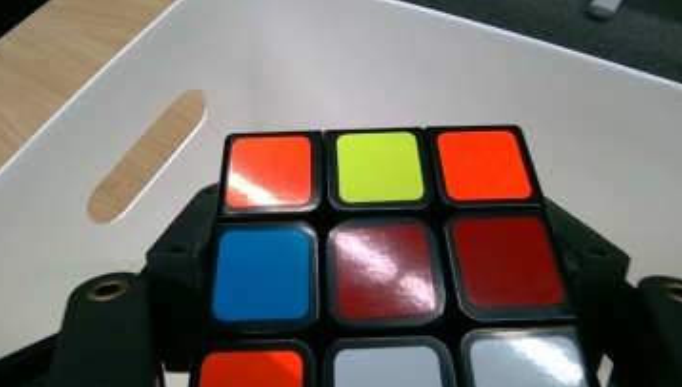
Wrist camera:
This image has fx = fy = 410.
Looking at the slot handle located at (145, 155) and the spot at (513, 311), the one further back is the slot handle located at (145, 155).
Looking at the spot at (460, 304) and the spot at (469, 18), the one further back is the spot at (469, 18).
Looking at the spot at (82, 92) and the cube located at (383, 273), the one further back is the spot at (82, 92).
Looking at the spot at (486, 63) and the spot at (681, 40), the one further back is the spot at (681, 40).
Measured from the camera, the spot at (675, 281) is 0.07 metres away.
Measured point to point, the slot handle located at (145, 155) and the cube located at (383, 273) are 0.31 metres apart.
